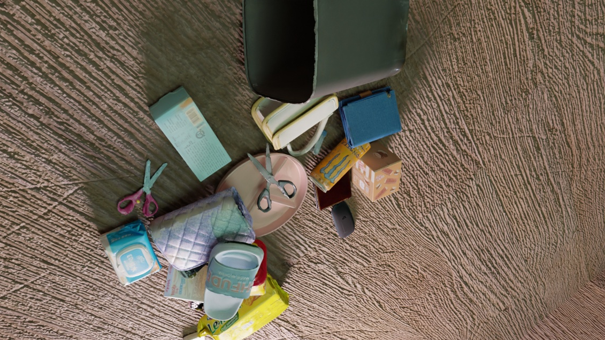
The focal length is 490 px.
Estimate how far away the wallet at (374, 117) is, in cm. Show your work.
Edges: (342, 125), (397, 107)
Actual size parallel to the image plane: about 12.4 cm
Apparent size = sqrt((397 - 342)^2 + (125 - 107)^2) = 58 px
Depth = focal length * actual size / apparent size = 490 * 12.4 / 58 = 104.8 cm
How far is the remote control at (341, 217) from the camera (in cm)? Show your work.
Edges: (337, 203), (348, 235)
Actual size parallel to the image plane: about 8.9 cm
Apparent size = sqrt((348 - 337)^2 + (235 - 203)^2) = 34 px
Depth = focal length * actual size / apparent size = 490 * 8.9 / 34 = 128.3 cm
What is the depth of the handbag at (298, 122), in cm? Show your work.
Edges: (251, 107), (338, 107)
Actual size parallel to the image plane: about 17.6 cm
Apparent size = 338 - 251 = 87 px
Depth = focal length * actual size / apparent size = 490 * 17.6 / 87 = 99.1 cm
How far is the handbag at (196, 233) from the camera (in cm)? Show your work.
Edges: (158, 250), (249, 212)
Actual size parallel to the image plane: about 20.2 cm
Apparent size = sqrt((249 - 158)^2 + (250 - 212)^2) = 99 px
Depth = focal length * actual size / apparent size = 490 * 20.2 / 99 = 100.0 cm
